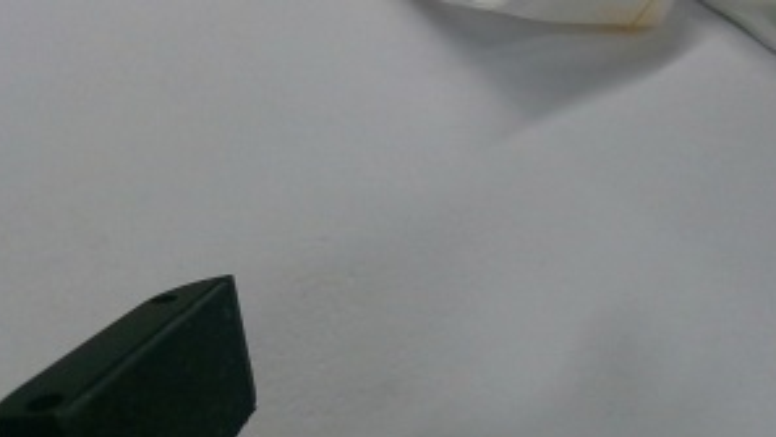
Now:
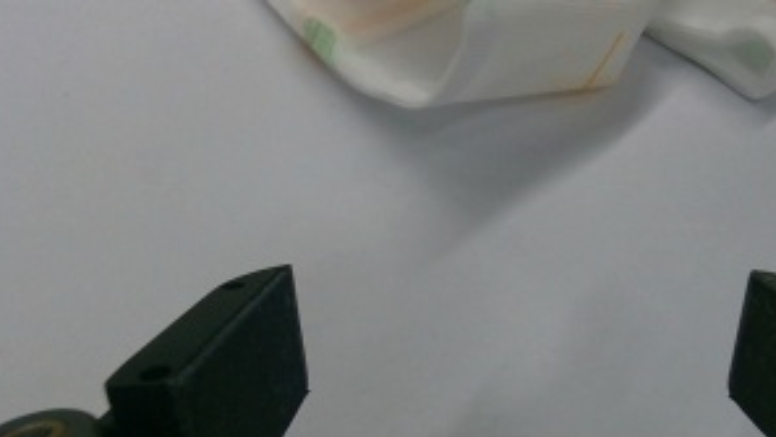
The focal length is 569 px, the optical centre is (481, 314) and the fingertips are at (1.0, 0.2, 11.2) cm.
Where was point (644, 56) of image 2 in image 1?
[683, 8]
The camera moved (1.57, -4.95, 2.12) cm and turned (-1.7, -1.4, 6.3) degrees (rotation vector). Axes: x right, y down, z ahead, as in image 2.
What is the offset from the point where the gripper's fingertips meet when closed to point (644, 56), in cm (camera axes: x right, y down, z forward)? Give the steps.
In image 1: (683, 8)
Lens distortion: small
Corrected for the turn = (683, 8) rotated by (1.7, 1.4, -6.3) degrees = (666, -39)
Parallax in y = -39 − 56 = -95 px
Pixels from centre = -39 − 314 = -353 px
Depth = (focal length × move down − pixels from centre × move ahead) ÷ parallax = (569 × (-4.95) − (-353) × 2.12) ÷ (-95) = (-2816.55 − (-748.36)) ÷ (-95) = -2068.19 ÷ (-95) = 21.8 cm
Right of the camera = (x − centre x) × depth ÷ focal length = (644 − 481) × 21.8 ÷ 569 = 6.2 cm
Down from the camera = (y − centre y) × depth ÷ focal length = (56 − 314) × 21.8 ÷ 569 = -9.9 cm
Offset = (right, down, depth) − fingertips = (6.2, -9.9, 21.8) − (1.0, 0.2, 11.2) = (5.2, -10.1, 10.6) cm
Between the fingers? no
